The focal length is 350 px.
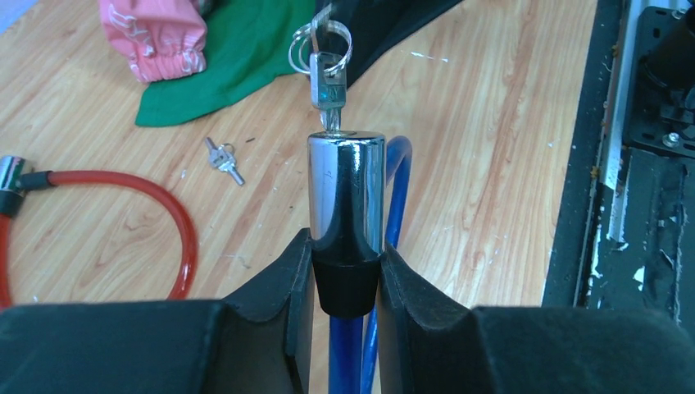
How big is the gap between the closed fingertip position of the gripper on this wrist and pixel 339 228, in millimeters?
43

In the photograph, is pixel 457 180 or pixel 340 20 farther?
pixel 457 180

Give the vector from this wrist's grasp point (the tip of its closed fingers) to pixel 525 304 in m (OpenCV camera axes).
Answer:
(0.141, 0.066, 0.138)

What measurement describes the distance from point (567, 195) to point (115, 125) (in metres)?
0.474

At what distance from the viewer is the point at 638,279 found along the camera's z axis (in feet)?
0.950

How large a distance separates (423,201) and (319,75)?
0.773 ft

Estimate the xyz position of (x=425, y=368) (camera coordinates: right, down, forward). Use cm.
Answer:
(1.1, 2.6, 5.5)

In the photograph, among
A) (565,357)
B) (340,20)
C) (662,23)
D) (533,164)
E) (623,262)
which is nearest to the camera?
(565,357)

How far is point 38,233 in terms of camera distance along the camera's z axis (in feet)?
1.107

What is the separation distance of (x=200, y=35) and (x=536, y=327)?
1.424 feet

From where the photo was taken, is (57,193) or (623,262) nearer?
(623,262)

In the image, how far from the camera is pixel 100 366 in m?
0.031

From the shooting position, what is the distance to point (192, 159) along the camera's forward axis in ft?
1.192

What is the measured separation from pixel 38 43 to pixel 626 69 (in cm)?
70.7

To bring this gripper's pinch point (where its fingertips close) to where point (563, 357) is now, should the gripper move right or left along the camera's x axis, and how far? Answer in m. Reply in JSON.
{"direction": "right", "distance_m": 0.020}

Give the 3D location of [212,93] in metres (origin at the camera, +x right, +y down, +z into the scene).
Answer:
(-0.152, -0.114, 0.379)

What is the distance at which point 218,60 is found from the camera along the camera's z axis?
16.34 inches

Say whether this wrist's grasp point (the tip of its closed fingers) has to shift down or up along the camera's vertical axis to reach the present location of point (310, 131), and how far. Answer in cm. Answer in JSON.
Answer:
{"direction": "up", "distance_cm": 9.0}

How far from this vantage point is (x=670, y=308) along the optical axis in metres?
0.278

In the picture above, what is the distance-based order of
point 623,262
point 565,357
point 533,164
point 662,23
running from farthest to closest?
point 662,23 > point 533,164 > point 623,262 > point 565,357

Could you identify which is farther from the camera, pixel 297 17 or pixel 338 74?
pixel 297 17

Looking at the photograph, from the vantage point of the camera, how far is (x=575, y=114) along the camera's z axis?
0.362 meters

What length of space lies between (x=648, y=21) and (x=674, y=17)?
0.028 m

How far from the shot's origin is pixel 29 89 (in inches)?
16.44

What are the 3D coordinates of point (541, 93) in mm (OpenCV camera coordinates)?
(200, -113, 374)

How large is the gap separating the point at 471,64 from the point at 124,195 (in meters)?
0.393

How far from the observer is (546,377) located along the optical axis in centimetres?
3.1
